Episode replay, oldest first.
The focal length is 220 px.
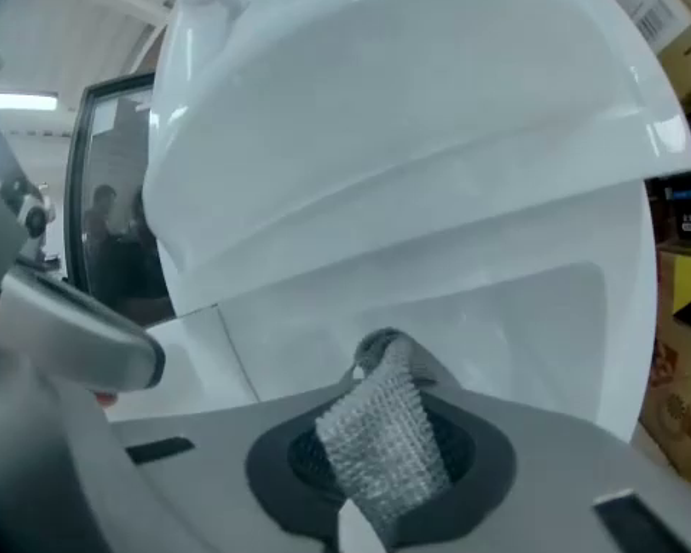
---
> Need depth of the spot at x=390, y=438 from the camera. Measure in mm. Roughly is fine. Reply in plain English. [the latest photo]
Maybe 68 millimetres.
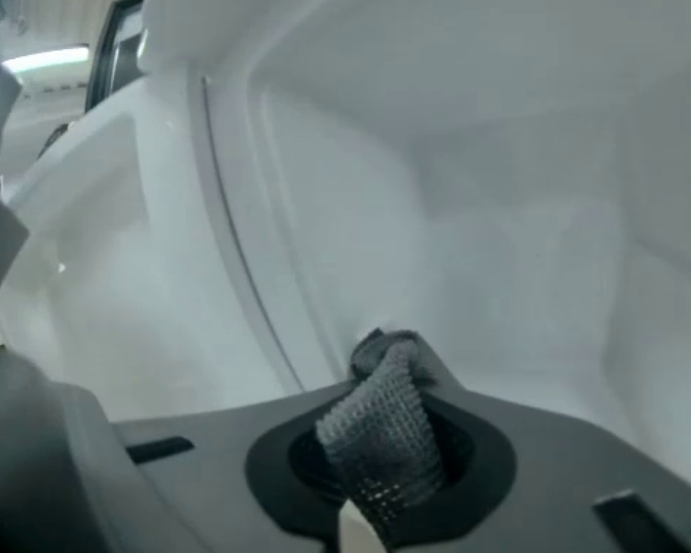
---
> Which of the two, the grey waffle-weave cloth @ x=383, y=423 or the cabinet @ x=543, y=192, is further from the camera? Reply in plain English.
The cabinet lies farther out.
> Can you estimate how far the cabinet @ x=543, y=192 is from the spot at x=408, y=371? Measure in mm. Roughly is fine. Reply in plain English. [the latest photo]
~181 millimetres
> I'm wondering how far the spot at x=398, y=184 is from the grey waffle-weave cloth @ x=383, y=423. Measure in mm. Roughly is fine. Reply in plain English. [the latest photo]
They're about 190 millimetres apart.
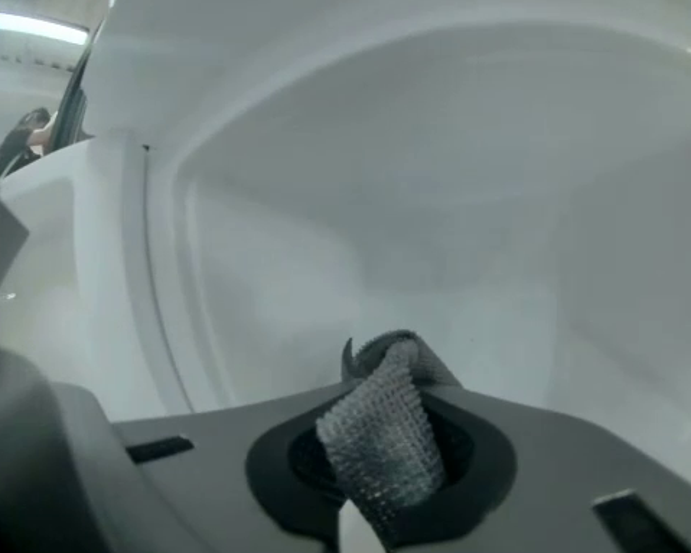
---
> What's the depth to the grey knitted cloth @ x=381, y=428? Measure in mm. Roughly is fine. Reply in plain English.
Close to 71 millimetres.
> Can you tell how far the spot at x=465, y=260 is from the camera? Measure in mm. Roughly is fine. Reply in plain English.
Roughly 174 millimetres.
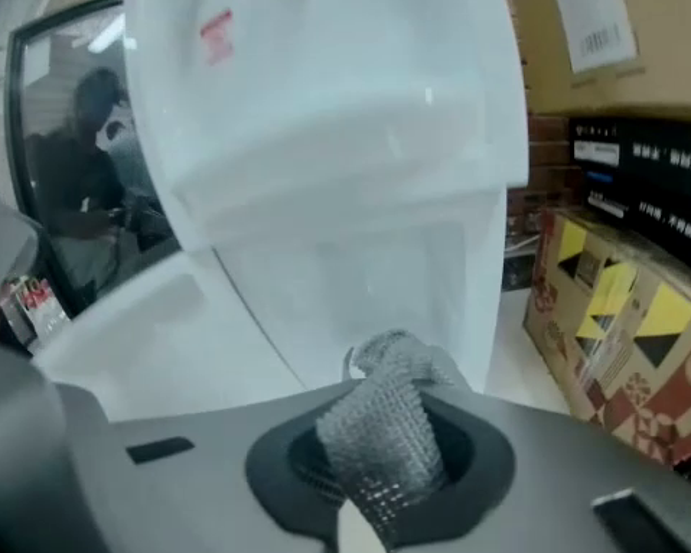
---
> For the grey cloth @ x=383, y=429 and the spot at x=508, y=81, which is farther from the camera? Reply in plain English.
The spot at x=508, y=81 is the more distant one.
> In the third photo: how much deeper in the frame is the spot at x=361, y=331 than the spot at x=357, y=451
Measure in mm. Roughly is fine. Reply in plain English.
Around 154 millimetres, I think.
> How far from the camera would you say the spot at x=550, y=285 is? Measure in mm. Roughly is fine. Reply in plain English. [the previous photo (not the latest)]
Looks like 140 millimetres.
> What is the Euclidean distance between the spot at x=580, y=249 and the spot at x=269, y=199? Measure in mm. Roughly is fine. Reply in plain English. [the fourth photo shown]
Roughly 414 millimetres.
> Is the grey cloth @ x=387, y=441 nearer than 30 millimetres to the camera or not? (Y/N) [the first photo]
N
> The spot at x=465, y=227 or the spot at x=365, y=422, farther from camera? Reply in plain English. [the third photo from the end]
The spot at x=465, y=227 is further.
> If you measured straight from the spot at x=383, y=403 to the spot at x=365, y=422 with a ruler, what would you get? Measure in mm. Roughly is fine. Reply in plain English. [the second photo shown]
The distance is about 9 millimetres.
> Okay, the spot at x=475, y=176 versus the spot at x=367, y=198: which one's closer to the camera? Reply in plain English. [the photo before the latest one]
The spot at x=475, y=176 is nearer the lens.
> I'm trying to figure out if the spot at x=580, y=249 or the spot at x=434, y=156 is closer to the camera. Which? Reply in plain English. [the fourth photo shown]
Pretty sure it's the spot at x=434, y=156.
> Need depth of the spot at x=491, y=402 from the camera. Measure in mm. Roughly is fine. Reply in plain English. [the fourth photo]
Its depth is about 62 millimetres.
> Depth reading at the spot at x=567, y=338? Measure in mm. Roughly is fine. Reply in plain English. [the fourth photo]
Its depth is about 263 millimetres.
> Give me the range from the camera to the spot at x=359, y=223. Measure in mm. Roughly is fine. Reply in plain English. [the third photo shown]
The depth is 210 millimetres.
